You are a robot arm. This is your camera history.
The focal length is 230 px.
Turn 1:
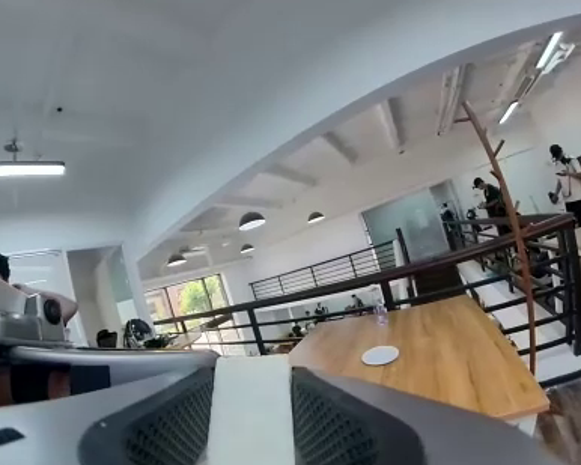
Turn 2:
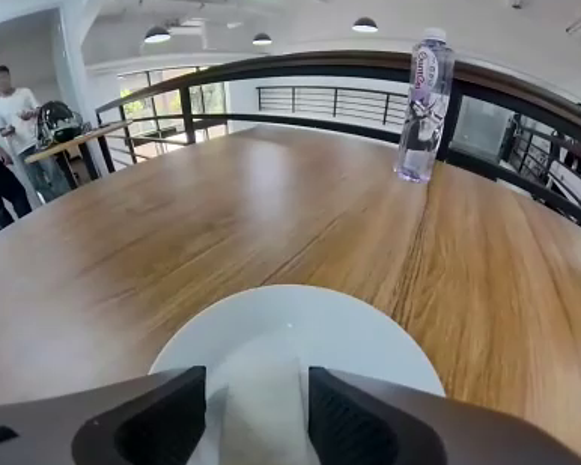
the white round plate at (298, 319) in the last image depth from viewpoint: 0.13 m
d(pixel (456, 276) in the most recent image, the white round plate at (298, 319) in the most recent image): 0.15 m
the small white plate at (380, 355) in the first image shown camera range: 0.84 m
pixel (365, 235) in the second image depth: 0.22 m
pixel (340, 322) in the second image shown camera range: 0.13 m
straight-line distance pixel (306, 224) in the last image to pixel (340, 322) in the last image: 0.12 m
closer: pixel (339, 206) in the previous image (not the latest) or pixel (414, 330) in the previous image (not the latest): pixel (414, 330) in the previous image (not the latest)
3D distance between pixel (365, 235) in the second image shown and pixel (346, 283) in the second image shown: 0.07 m
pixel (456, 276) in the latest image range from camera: 0.18 m
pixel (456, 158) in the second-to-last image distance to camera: 5.62 m
